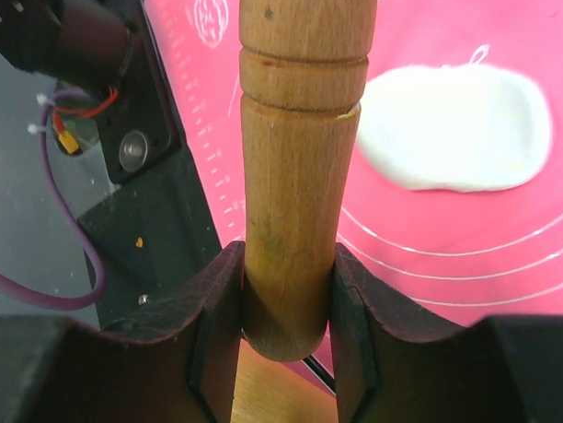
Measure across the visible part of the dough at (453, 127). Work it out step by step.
Real span ≈ 6.1 cm
Edge pixels: (453, 67), (453, 190)
Apparent span = 190 − 67 = 123 px
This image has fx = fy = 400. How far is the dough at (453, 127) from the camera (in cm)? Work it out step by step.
Distance = focal length × real span ÷ apparent span = 400 × 6.1 ÷ 123 = 19.8 cm
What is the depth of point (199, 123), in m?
0.28
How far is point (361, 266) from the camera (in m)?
0.11
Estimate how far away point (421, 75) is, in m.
0.20
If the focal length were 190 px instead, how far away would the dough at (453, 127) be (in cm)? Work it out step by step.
Distance = focal length × real span ÷ apparent span = 190 × 6.1 ÷ 123 = 9.4 cm
